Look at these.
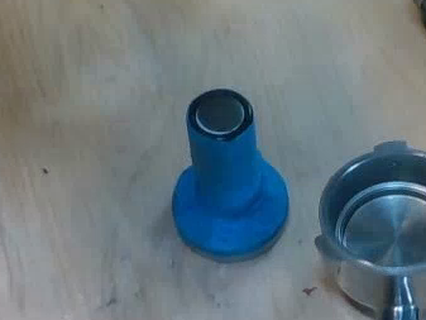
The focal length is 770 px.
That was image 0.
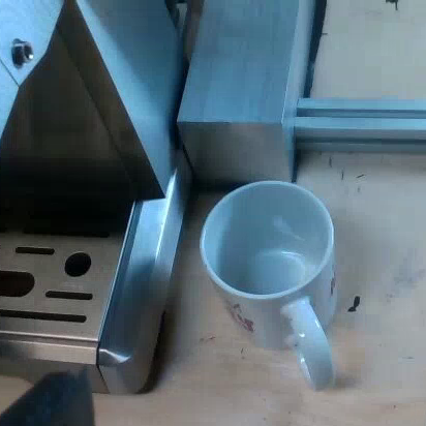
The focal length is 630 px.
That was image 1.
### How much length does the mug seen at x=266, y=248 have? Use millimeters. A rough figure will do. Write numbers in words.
One hundred fourteen millimetres

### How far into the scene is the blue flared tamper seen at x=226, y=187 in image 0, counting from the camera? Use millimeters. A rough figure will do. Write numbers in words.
Three hundred one millimetres

